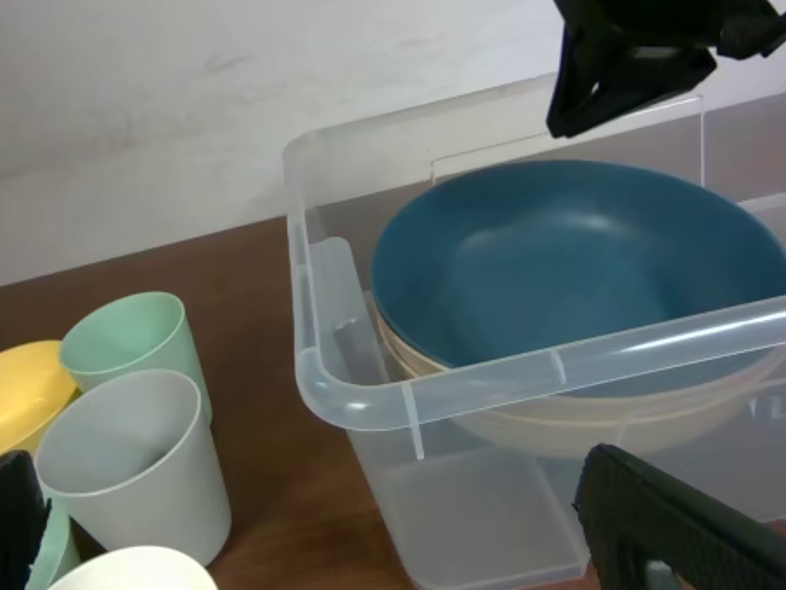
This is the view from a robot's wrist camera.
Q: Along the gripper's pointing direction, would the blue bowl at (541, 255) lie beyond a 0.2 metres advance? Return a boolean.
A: true
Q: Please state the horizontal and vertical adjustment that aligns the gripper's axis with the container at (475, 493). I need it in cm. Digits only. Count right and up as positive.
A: (5.8, -8.7)
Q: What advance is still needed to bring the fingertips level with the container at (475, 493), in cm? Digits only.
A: 7.8
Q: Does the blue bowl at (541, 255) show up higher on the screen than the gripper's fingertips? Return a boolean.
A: true
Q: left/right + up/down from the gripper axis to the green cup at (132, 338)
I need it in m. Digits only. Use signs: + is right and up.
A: (-0.119, -0.121)
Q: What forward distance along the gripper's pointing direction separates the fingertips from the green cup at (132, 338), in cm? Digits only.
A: 23.8
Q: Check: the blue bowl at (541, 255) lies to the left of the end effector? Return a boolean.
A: false
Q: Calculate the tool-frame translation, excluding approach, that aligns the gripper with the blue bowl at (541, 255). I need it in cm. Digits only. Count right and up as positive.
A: (14.8, -7.7)
